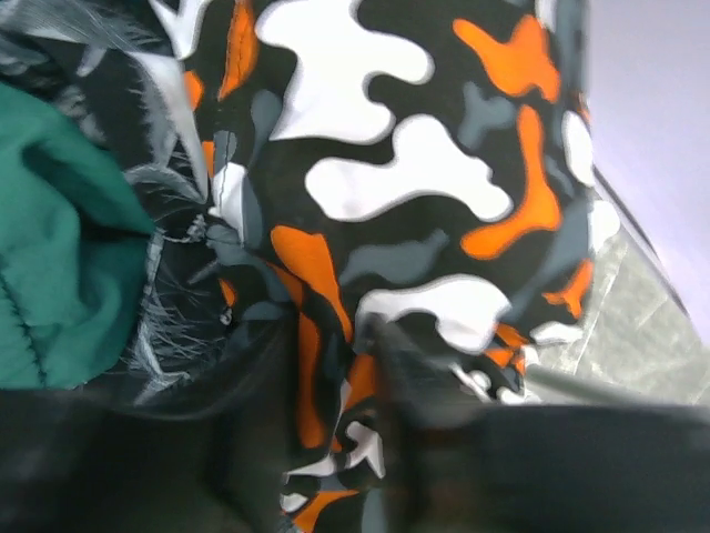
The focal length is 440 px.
how about the point at (332, 229), is it farther than 3.2 inches from the camera -> Yes
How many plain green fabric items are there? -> Just one
Find the distance between the spot at (387, 166) and the camera. [inches] -> 4.8 inches
Distance from camera to the point at (692, 40): does it exceed 5 inches? -> Yes
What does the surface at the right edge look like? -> It is a grey, mottled surface beside a pale, smooth panel.
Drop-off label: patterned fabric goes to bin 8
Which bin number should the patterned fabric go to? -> The patterned fabric should go to bin 8.
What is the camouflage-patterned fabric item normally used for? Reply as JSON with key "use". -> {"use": "wearing as clothing"}
